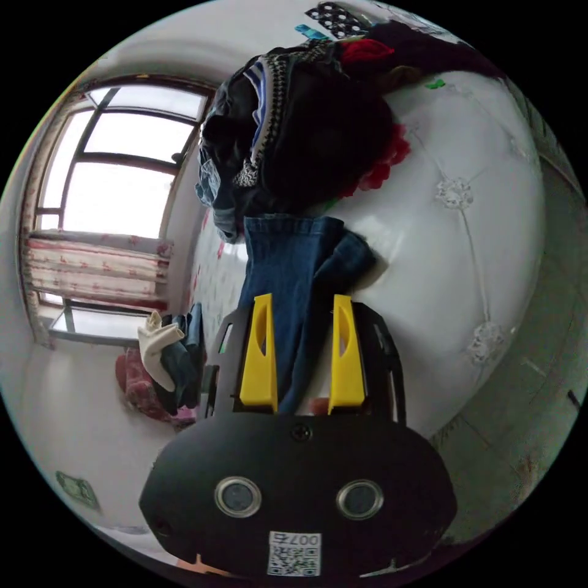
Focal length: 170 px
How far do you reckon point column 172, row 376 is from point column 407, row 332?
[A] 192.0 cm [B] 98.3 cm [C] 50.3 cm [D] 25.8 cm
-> B
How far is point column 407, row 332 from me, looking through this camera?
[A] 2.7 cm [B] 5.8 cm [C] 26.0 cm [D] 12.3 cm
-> D
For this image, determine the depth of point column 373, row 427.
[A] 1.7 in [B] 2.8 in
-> A
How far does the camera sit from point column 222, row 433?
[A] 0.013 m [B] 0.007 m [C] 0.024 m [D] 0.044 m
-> D
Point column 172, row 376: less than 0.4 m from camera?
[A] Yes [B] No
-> B
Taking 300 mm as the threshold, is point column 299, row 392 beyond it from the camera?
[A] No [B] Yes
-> A
